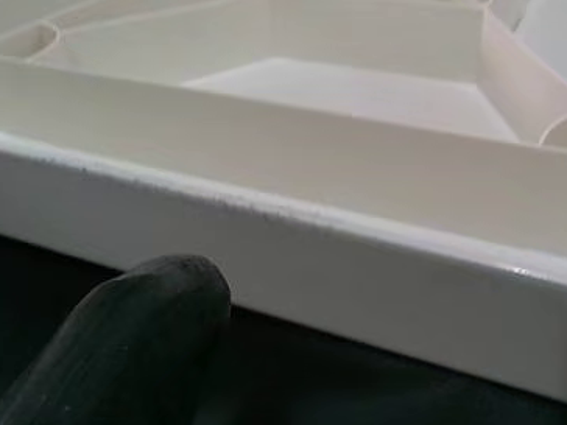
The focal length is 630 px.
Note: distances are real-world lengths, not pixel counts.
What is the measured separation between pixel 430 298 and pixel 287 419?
40 mm

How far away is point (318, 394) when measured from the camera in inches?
5.16

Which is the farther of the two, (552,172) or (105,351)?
(552,172)

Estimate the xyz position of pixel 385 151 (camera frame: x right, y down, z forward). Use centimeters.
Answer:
(2.3, -1.3, 13.7)

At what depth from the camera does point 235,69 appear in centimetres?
26.5

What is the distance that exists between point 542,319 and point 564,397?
2.1 centimetres

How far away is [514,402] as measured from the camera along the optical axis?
0.393ft

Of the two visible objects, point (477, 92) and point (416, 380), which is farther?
point (477, 92)

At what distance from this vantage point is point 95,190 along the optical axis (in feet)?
0.470

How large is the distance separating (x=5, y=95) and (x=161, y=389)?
154 millimetres

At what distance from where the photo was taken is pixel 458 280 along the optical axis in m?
0.108

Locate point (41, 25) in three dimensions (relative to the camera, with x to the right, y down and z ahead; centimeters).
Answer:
(-8.4, -6.5, 23.0)

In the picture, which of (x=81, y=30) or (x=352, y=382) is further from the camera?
(x=81, y=30)

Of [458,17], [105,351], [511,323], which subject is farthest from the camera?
[458,17]

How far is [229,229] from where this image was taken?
0.130 m

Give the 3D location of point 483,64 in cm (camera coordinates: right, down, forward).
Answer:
(7.3, -5.4, 22.3)

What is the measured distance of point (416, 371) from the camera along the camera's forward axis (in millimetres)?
129

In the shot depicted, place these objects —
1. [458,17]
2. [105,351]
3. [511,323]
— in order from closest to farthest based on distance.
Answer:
[105,351]
[511,323]
[458,17]

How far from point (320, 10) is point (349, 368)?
159 millimetres

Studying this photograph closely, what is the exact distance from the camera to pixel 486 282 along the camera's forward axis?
105 millimetres

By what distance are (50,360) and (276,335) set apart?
0.078 m

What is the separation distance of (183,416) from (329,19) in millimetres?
195

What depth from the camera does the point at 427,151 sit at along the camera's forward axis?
13.2 centimetres
